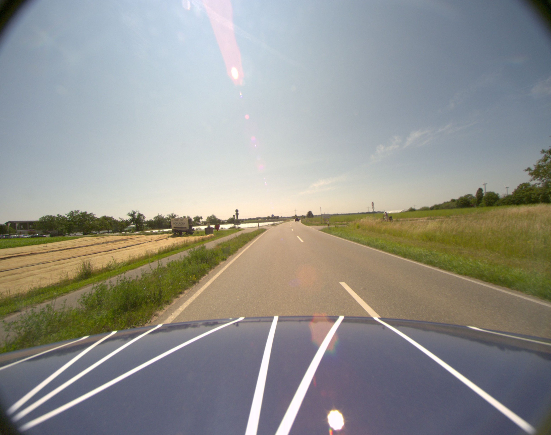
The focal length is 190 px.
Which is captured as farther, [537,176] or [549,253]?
[537,176]

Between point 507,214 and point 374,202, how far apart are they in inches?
443

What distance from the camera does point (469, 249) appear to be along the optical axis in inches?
332

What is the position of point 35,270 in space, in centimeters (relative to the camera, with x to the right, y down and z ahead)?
(-1555, 331, 1250)

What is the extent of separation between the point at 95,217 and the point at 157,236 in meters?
52.1

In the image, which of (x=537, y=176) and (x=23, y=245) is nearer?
(x=537, y=176)

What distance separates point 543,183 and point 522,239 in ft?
73.8

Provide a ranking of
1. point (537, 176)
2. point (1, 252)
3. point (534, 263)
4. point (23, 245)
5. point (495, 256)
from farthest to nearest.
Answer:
point (23, 245)
point (1, 252)
point (537, 176)
point (495, 256)
point (534, 263)

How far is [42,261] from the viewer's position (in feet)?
52.5

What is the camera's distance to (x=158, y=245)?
2240 cm

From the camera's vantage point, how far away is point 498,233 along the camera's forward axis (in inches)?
358

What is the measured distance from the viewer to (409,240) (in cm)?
1222

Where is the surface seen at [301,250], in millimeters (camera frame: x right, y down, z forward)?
(1281, 1536, 9754)

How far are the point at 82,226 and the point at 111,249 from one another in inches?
2432

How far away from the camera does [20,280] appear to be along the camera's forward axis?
408 inches

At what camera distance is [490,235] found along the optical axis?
974 centimetres

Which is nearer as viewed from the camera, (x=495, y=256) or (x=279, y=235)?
(x=495, y=256)

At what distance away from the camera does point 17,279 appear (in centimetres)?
1036

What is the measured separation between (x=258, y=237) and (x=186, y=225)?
20809 millimetres

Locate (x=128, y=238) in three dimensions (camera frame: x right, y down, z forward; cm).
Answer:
(-2793, 358, 3649)

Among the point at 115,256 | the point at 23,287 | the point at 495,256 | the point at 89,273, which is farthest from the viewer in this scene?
the point at 115,256

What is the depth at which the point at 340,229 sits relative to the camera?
74.0ft

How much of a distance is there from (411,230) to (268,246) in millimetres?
10005
